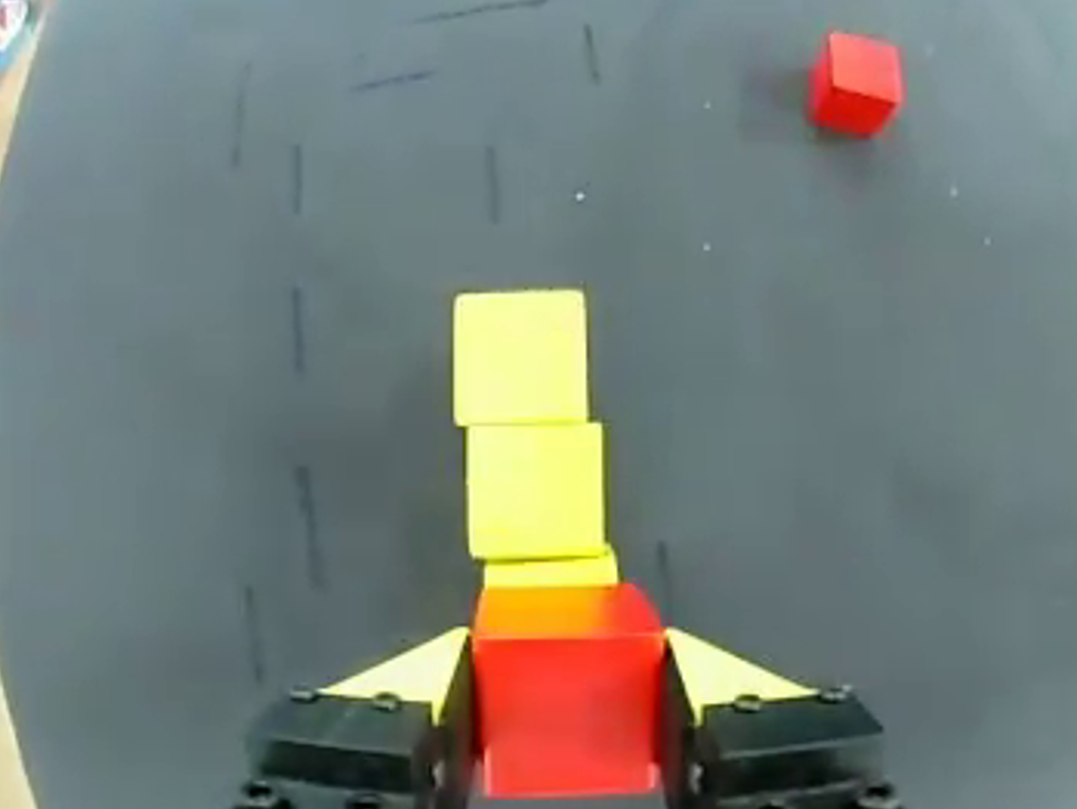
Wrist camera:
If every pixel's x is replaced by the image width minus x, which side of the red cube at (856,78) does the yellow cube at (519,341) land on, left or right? right
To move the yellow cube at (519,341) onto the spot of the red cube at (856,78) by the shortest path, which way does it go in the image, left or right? right
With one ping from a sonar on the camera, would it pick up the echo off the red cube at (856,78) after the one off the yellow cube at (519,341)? yes
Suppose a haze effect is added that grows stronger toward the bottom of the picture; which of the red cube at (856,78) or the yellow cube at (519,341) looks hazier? the yellow cube
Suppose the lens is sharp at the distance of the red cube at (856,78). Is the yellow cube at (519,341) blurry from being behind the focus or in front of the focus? in front of the focus
